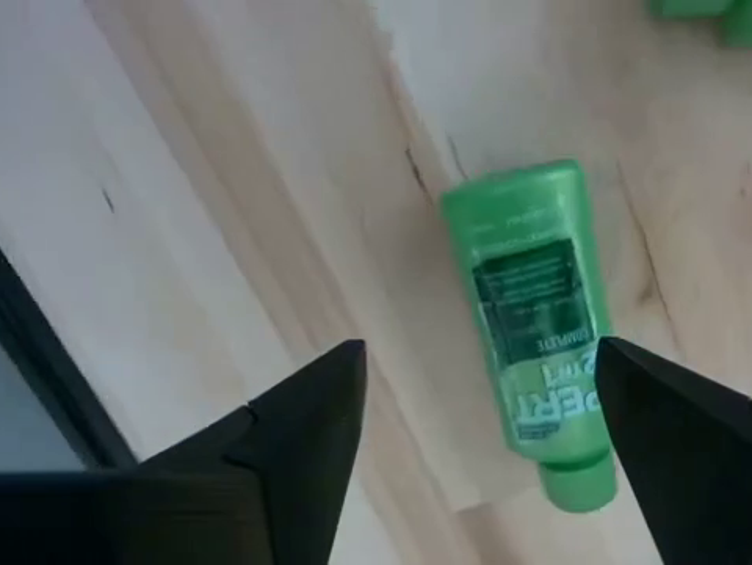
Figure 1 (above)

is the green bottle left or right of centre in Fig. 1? right
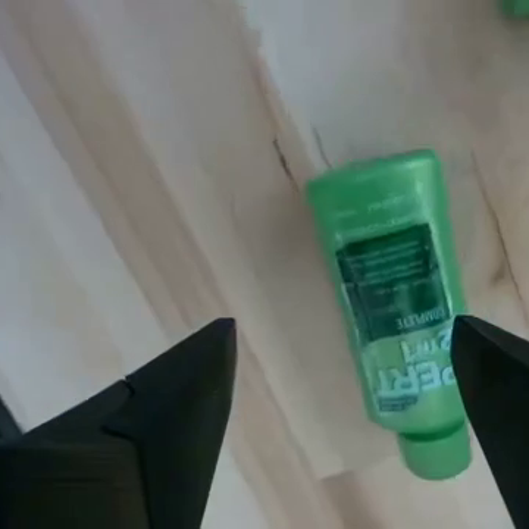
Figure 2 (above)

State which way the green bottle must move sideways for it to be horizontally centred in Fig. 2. left
